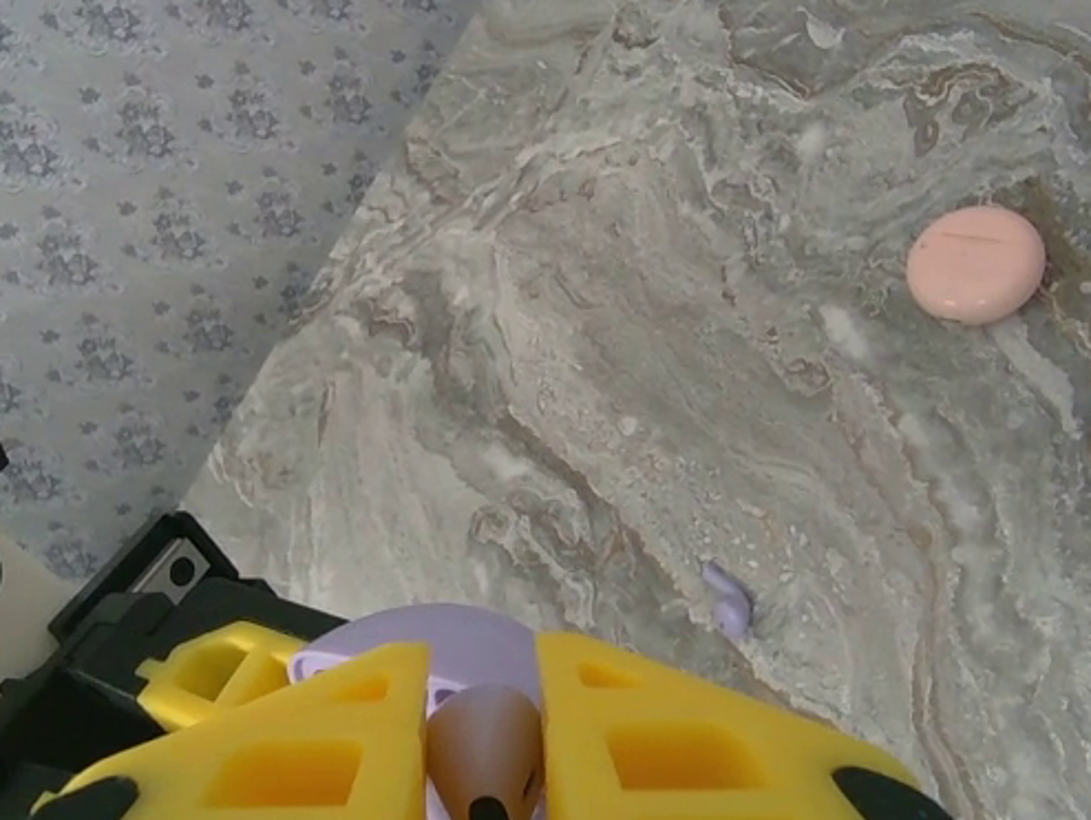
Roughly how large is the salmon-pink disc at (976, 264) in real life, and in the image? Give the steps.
Real size ~ 4.9 cm
Edge pixels: (976, 206), (976, 326)
Size in the image = 326 - 206 = 120 px
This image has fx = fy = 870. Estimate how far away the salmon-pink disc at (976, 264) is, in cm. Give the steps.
Depth = focal length * real size / size in the image = 870 * 4.9 / 120 = 35.5 cm
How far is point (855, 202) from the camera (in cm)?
40.7
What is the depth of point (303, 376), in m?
0.669
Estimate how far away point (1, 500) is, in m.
0.688
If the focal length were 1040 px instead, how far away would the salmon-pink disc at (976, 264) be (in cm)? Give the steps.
Depth = focal length * real size / size in the image = 1040 * 4.9 / 120 = 42.5 cm
